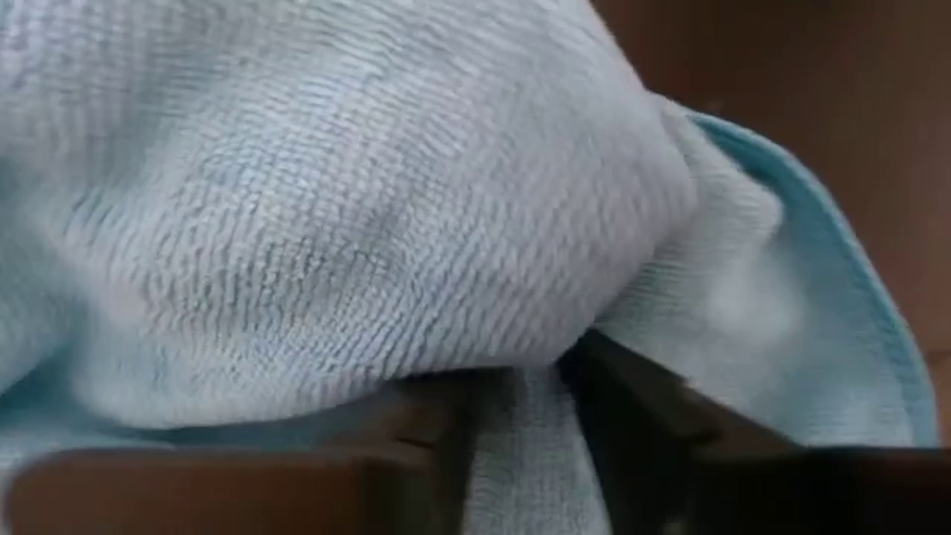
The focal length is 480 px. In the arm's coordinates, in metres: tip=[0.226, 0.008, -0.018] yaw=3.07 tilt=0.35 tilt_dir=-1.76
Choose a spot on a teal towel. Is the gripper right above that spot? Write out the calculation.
Teal towel: pixel (511, 445)
Spot straight below the gripper: (523, 356)
Gap right in the picture ≈ -0.003 m
Gap up in the picture ≈ -0.016 m
Picture right, in the arm's axes = (cos(yaw), sin(yaw)) = (cos(3.07), sin(3.07)) = (-0.997, 0.072)
Picture up, in the arm's axes = (-sin(yaw), cos(yaw)) = (-0.072, -0.997)
Move = gap right × picture right + gap up × picture up = -0.003 × (-0.997, 0.072) + (-0.016) × (-0.072, -0.997) = (0.004, 0.016) m
Goal = tip + move = (0.226, 0.008) + (0.004, 0.016) = (0.230, 0.024) m
Distance to move = √(0.004² + 0.016²) = 0.016 m
Lined up (within 0.02 m)? 0.016 < 0.02, so yes
